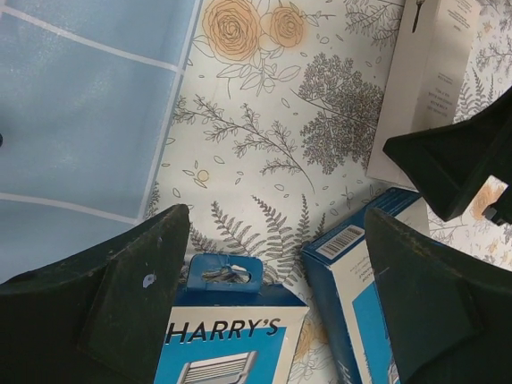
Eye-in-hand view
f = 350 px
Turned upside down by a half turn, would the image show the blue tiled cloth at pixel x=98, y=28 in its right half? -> yes
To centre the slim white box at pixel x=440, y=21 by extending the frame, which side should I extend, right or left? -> right
